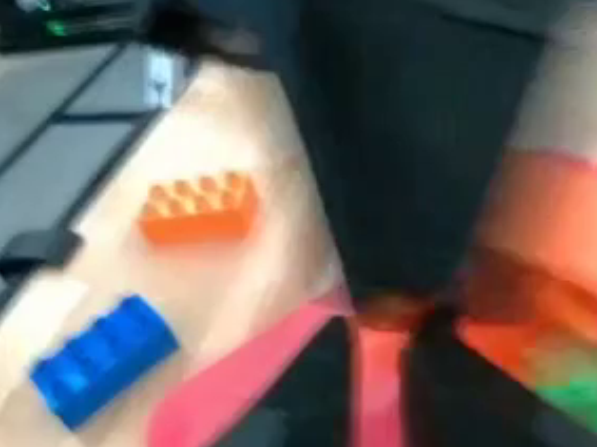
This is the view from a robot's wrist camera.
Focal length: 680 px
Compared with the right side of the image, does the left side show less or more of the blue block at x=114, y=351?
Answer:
More.
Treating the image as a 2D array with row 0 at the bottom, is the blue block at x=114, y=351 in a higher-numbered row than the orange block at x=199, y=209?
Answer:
No.
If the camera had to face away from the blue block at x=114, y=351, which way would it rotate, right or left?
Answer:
Right.
